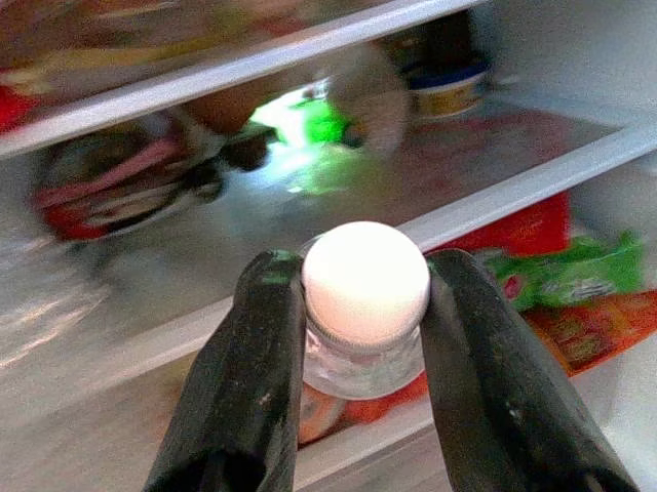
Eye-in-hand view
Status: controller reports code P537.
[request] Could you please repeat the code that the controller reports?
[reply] P537
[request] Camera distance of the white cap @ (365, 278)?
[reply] 8.8 cm.
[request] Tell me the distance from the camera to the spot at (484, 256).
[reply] 41.1 cm.
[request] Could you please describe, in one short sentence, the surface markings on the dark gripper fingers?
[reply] The dark fingers have small, light specks and scuff-like marks on them.
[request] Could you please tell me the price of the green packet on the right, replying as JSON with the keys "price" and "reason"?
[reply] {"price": null, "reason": "The price can't be told from this photo."}
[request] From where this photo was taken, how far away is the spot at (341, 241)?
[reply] 9.3 cm.
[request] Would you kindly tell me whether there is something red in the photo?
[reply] Yes, there is.
